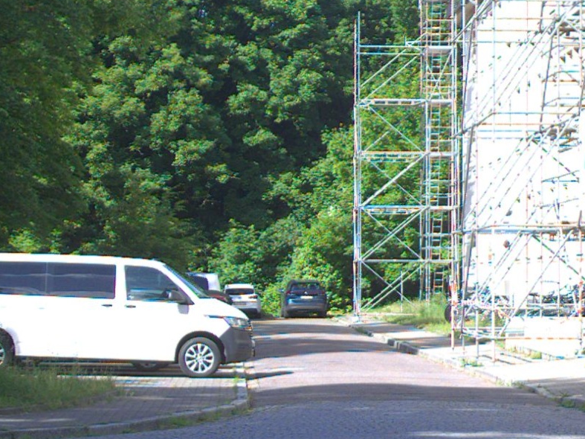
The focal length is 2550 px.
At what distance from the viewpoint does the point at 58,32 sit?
2316 inches

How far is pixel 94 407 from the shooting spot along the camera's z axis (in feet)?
99.3

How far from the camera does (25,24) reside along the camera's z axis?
193 feet

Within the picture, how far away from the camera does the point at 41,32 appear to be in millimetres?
59246
